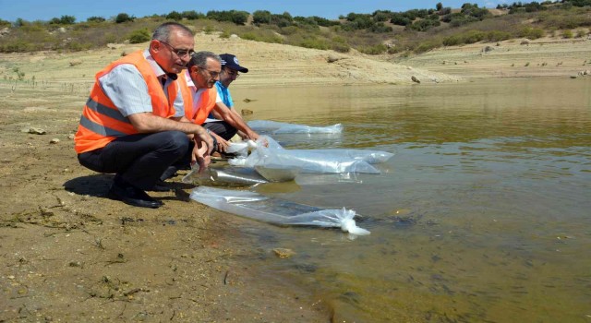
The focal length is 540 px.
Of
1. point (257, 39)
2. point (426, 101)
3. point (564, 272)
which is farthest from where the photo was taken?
point (257, 39)

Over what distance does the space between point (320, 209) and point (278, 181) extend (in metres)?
1.09

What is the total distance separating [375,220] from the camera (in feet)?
10.4

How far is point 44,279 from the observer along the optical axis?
2.12m

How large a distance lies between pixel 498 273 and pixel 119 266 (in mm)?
1660

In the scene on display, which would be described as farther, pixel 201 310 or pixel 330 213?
pixel 330 213

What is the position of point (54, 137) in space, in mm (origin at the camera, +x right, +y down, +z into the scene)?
(-2691, -274, 5996)

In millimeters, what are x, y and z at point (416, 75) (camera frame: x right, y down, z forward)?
(4546, -3232, 20062)

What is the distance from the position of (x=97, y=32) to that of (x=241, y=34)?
7.87 m

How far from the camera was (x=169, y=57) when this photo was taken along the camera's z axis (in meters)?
3.22

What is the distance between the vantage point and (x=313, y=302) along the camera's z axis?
208 centimetres

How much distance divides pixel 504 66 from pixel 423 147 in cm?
1958

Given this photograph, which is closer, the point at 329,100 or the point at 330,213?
the point at 330,213

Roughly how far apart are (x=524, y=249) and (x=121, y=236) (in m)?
2.03

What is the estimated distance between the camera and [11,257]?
2.31 metres

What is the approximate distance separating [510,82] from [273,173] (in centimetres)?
1607

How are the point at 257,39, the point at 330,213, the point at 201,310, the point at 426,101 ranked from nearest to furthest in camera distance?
the point at 201,310 → the point at 330,213 → the point at 426,101 → the point at 257,39

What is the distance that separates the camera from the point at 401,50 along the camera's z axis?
35.8 m

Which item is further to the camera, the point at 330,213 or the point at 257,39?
the point at 257,39

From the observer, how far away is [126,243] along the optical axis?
2.66m

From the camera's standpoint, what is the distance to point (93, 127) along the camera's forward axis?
3.25m

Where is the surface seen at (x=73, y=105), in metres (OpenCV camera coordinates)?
(-4.03, -1.01, 9.73)

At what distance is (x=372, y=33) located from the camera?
4425cm
